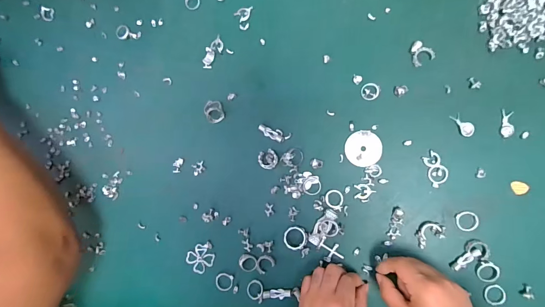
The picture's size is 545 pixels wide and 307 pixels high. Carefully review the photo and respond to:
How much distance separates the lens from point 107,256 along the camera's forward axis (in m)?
0.424

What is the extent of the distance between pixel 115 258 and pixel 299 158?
285 millimetres

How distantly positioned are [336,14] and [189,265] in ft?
1.217

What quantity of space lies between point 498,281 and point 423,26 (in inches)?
11.90

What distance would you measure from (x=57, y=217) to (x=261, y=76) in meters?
0.285

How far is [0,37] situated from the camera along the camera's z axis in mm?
468

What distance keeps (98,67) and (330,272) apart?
410mm

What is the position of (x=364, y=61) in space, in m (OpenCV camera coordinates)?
(0.112, -0.112, 0.377)

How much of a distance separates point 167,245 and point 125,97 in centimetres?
21.0

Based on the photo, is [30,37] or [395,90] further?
[30,37]

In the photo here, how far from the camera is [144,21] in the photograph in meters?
0.430

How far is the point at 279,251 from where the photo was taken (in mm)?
383

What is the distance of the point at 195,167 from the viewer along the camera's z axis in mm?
410

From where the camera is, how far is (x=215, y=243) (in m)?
0.402

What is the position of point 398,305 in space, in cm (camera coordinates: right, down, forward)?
(12.5, 15.0, 30.8)

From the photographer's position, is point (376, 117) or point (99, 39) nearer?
point (376, 117)

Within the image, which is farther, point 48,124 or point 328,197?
point 48,124

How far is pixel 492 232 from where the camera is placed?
13.70 inches

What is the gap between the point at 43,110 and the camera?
1.475 feet

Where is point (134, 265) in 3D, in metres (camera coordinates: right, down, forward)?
(-0.186, 0.152, 0.421)

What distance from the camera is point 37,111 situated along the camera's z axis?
451 mm
